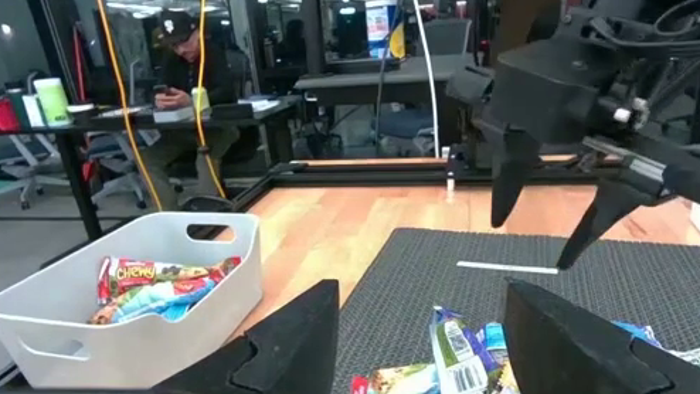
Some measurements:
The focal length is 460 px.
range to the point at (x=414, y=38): 136.7 centimeters.
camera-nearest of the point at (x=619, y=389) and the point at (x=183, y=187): The point at (x=619, y=389).
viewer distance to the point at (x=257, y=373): 6.2 centimeters.
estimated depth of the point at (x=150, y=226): 49.1 centimeters.
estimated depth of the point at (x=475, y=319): 40.0 centimeters.
